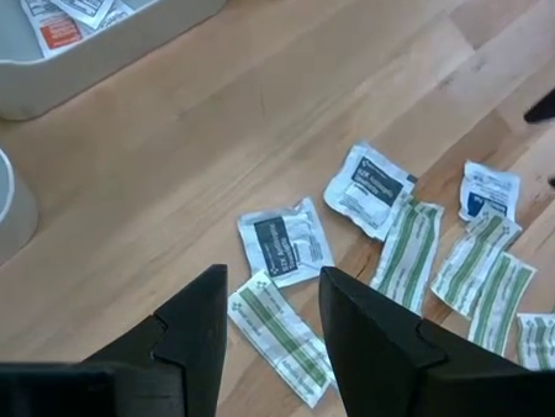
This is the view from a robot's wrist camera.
Which way, left or right in the camera's view, would the green-white strip located at [512, 274] move if kicked on the side turned away from the white sachet located at [281, 232]?
Answer:
Left
Seen from the reverse side of a transparent slide of this photo, which side of the white sachet located at [281, 232] is the green-white strip located at [512, 274] on: left or right?
Answer:
Left
